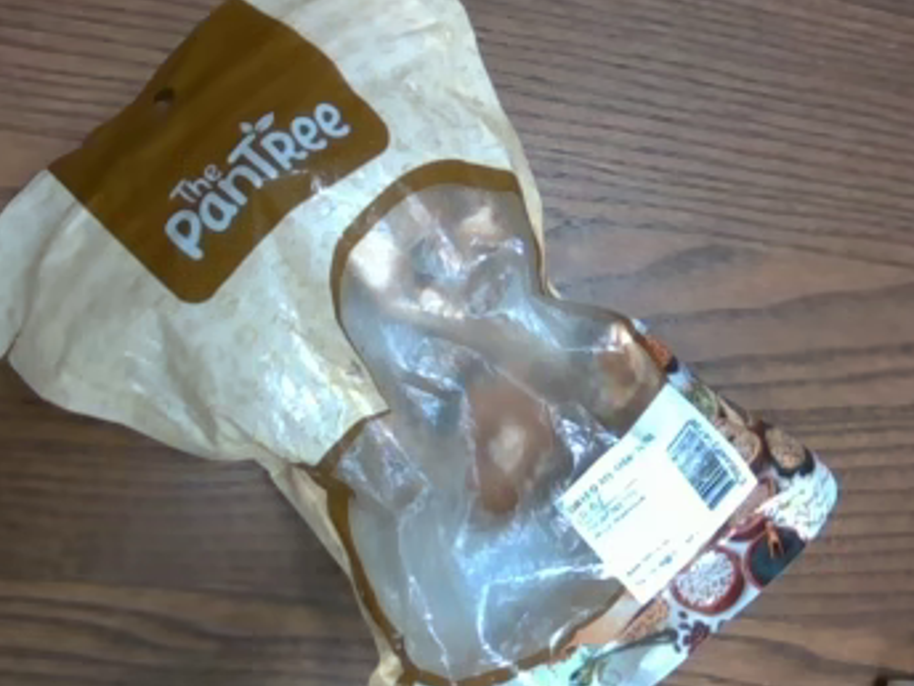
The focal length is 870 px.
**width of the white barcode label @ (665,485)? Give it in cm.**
4.8

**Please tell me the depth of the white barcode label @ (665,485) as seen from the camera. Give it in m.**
0.232

